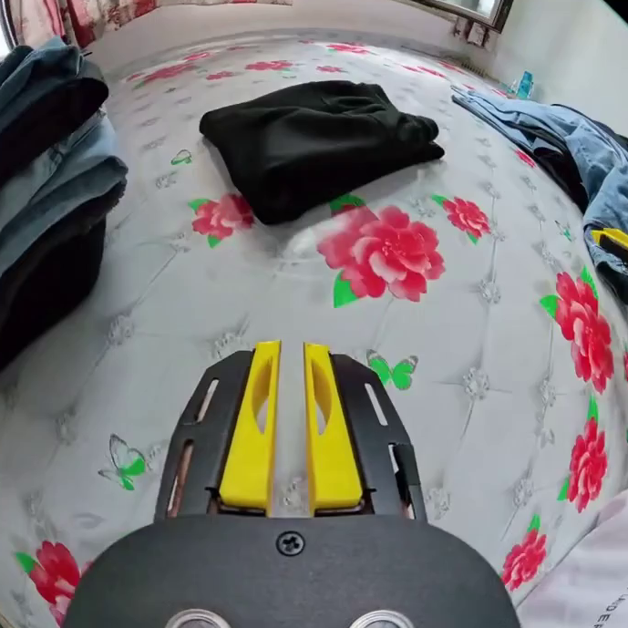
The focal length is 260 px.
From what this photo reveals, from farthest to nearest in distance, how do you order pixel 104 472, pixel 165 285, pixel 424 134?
pixel 424 134 > pixel 165 285 > pixel 104 472

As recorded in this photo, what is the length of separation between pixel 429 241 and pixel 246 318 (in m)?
0.244

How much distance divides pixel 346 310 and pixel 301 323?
0.156 feet

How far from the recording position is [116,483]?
0.156 m

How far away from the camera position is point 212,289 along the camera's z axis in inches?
9.86

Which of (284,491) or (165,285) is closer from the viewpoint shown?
(284,491)

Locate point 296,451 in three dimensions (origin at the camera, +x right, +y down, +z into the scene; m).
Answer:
(-0.013, 0.114, 0.193)

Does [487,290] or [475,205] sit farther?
[475,205]

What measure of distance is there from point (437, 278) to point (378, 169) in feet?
0.580

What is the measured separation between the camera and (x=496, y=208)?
367mm

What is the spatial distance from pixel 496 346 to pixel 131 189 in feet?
1.802

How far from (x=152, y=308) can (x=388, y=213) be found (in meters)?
0.305

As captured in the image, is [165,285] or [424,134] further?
[424,134]

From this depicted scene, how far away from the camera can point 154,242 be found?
0.272 meters

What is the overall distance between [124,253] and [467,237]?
0.453 meters

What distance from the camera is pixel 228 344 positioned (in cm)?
22.7

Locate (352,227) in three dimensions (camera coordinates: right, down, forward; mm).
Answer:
(47, -105, 301)

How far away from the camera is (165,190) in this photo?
314 millimetres

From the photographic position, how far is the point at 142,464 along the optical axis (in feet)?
0.555

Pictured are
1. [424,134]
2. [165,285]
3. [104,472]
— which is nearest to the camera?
[104,472]

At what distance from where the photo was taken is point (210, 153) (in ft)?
1.171

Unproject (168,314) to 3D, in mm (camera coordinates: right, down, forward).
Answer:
(-148, -3, 235)

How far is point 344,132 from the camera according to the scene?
0.286 meters
